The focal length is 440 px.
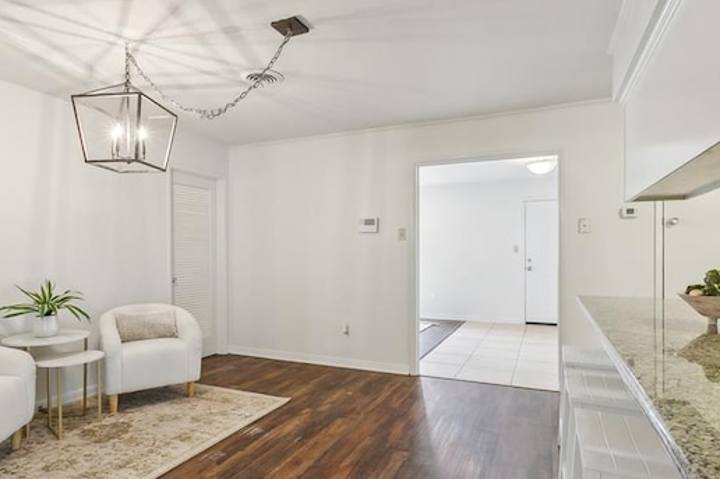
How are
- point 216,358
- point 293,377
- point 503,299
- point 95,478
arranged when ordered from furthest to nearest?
point 503,299 > point 216,358 > point 293,377 > point 95,478

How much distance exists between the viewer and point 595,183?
3.71 m

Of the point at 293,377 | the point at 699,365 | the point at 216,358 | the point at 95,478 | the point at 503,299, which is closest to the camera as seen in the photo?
the point at 699,365

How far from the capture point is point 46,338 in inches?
115

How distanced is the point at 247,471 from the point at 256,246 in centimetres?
305

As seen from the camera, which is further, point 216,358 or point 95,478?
point 216,358

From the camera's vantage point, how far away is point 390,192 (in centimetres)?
447

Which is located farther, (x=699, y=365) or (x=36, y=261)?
(x=36, y=261)

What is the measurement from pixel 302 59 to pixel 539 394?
10.7 ft

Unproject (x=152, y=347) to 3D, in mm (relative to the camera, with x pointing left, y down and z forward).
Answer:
(1633, 849, 3365)

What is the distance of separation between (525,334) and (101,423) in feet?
17.7

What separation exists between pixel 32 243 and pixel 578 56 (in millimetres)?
4135

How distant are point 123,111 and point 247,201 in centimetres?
286

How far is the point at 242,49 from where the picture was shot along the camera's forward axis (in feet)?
8.98

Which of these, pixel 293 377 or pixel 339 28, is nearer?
pixel 339 28

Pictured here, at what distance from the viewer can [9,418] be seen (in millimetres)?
2358

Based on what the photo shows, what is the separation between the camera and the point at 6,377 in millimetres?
2459

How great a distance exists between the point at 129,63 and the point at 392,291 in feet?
9.65

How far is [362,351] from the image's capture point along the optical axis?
4531mm

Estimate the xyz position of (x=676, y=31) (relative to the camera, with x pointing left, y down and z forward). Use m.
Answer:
(-1.02, -0.67, 1.45)

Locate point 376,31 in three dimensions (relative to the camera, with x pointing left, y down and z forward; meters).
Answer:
(-0.09, -1.19, 2.55)

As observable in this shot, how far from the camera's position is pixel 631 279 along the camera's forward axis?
3.59 m

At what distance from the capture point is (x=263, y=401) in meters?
3.48
